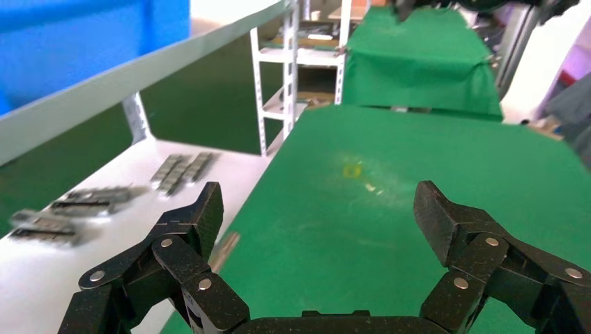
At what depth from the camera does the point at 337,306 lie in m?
0.35

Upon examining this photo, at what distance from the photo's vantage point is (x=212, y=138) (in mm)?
2071

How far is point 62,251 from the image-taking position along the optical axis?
55.4cm

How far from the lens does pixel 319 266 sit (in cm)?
39.9

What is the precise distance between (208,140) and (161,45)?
6.033 ft

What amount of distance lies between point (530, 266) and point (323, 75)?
7.336 feet

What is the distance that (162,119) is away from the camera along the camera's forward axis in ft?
7.51

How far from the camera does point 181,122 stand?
2.25 m

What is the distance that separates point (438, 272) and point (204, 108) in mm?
2325

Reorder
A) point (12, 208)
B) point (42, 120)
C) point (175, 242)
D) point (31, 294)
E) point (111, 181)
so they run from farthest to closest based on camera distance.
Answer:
point (12, 208) → point (111, 181) → point (31, 294) → point (42, 120) → point (175, 242)

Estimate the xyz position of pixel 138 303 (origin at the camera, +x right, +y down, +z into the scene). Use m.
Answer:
(-0.053, 0.045, 0.101)

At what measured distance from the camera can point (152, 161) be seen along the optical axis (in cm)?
79.6

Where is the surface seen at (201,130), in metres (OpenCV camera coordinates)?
(-0.674, -0.287, 2.149)

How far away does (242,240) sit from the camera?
17.05 inches

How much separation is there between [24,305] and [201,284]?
22.58 inches

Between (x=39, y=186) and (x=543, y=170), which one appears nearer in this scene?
(x=543, y=170)

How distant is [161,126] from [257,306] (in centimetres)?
213.1

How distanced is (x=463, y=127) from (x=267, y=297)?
580 millimetres

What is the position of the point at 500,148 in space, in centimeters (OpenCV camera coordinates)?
(42.3, -4.6, 62.2)

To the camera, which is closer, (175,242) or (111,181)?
(175,242)

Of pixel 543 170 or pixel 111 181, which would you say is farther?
pixel 111 181

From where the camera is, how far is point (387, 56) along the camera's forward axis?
1.22 m

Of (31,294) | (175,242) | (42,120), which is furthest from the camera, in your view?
(31,294)
